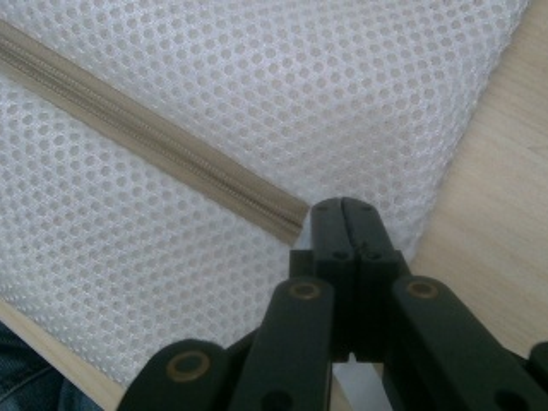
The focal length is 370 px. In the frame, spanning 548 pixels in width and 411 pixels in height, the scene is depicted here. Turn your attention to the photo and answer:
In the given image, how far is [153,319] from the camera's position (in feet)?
0.428

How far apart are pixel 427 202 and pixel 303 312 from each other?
0.068 m

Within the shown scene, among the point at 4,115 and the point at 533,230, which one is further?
the point at 4,115

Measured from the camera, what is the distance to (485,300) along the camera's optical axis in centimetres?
10.7

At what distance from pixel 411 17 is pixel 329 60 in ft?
0.097

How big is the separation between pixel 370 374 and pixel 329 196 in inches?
1.84

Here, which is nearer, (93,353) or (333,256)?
(333,256)

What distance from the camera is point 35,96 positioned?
0.473ft

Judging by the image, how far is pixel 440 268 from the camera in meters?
0.112

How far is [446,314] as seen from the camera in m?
0.059

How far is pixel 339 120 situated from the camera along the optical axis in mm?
104

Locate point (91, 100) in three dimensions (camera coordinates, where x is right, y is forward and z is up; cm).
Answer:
(-6.5, 13.9, 3.8)

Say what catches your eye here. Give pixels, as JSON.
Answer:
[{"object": "mesh bag", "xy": [201, 101]}]

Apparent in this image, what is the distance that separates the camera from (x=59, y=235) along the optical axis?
139 millimetres

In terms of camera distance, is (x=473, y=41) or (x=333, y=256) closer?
(x=333, y=256)

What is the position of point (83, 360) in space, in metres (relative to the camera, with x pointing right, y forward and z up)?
(-0.069, 0.140, -0.056)

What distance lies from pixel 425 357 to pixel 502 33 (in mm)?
103

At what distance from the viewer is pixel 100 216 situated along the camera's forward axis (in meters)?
0.136
